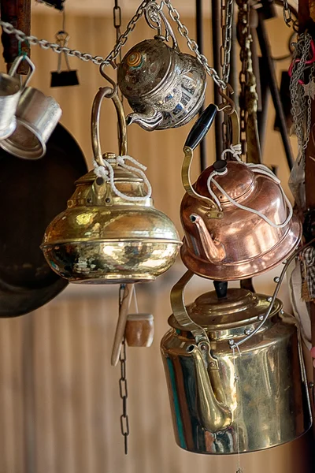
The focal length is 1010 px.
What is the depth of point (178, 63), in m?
1.191
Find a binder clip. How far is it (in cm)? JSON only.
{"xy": [65, 74], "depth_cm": 168.4}
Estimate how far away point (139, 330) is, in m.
1.533
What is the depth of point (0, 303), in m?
1.676
